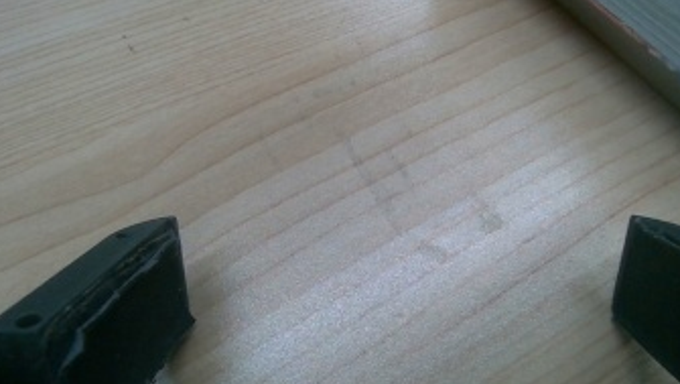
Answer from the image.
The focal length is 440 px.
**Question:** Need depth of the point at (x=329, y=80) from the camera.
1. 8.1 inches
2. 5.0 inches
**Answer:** 2. 5.0 inches

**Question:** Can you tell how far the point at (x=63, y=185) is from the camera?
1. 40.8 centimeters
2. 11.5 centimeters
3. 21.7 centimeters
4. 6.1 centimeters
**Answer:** 2. 11.5 centimeters

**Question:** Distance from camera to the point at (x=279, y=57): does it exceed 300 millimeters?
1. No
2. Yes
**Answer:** 1. No

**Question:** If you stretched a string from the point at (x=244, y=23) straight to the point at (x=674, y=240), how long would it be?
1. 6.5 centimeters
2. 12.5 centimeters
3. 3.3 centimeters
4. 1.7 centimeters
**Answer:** 2. 12.5 centimeters

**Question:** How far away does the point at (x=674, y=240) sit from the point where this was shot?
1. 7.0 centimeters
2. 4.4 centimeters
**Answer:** 1. 7.0 centimeters

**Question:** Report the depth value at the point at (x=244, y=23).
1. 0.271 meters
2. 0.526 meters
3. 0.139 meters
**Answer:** 3. 0.139 meters

